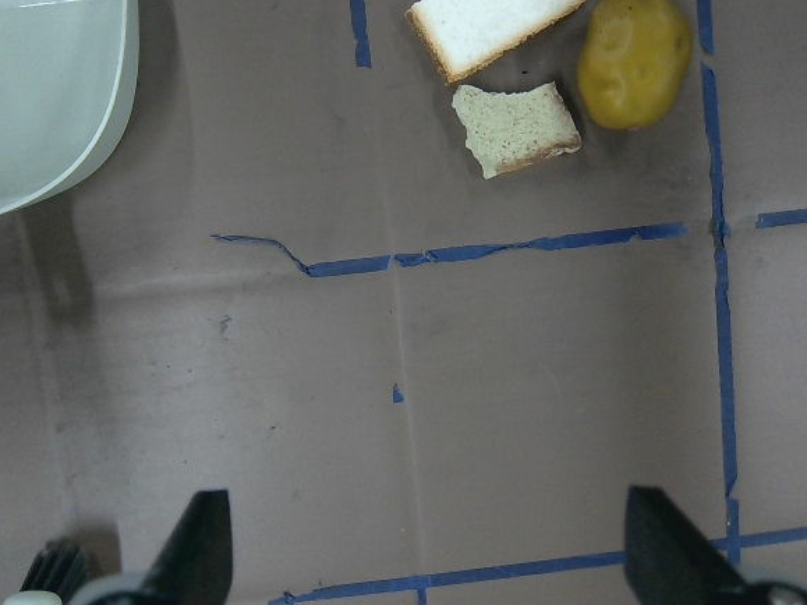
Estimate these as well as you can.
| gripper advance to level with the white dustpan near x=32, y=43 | 11.6 in |
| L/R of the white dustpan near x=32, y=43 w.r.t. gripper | left |
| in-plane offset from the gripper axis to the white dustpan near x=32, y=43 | 9.6 in to the left; 7.0 in up |
